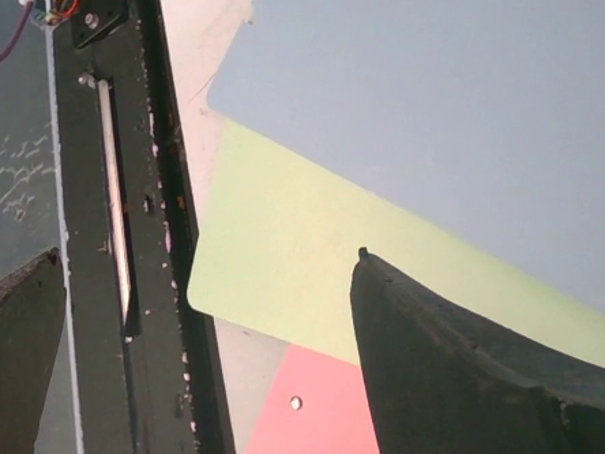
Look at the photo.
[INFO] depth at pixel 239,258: 39.5 centimeters.
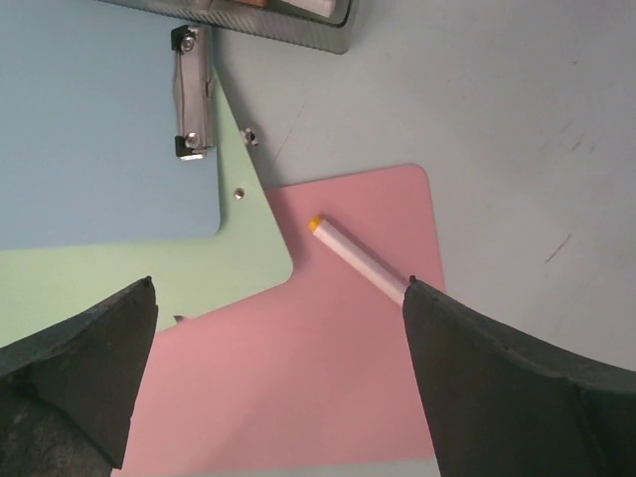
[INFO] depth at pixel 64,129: 33.4 centimeters.
